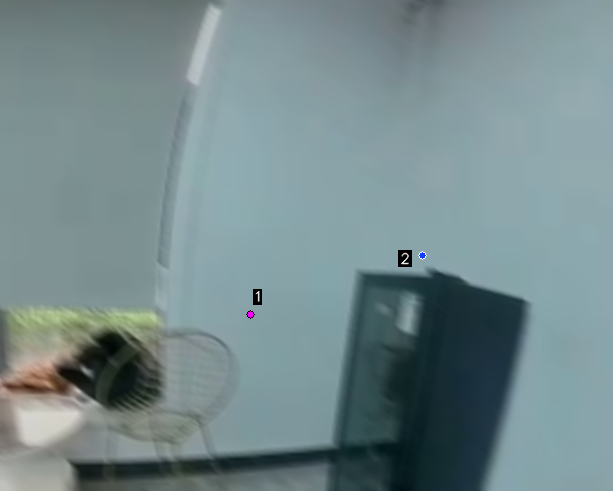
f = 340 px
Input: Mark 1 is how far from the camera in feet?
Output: approx. 5.2 feet
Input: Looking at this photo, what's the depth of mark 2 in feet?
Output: approx. 5.0 feet
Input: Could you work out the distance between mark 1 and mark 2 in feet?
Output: approx. 2.7 feet
